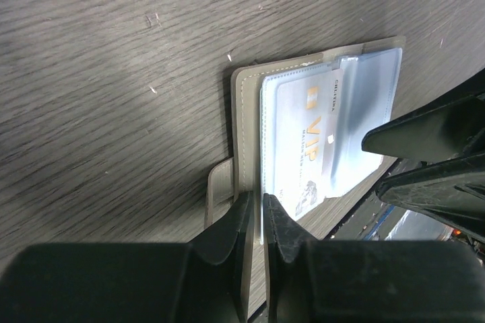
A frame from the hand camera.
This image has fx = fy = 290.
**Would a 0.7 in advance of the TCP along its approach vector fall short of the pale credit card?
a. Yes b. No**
a

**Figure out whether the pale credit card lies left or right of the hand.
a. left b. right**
b

